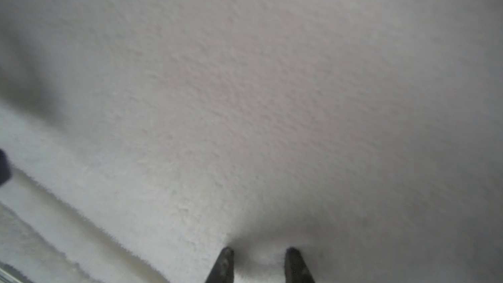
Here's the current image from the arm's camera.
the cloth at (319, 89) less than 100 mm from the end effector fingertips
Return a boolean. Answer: true
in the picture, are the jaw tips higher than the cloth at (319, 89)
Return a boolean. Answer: false
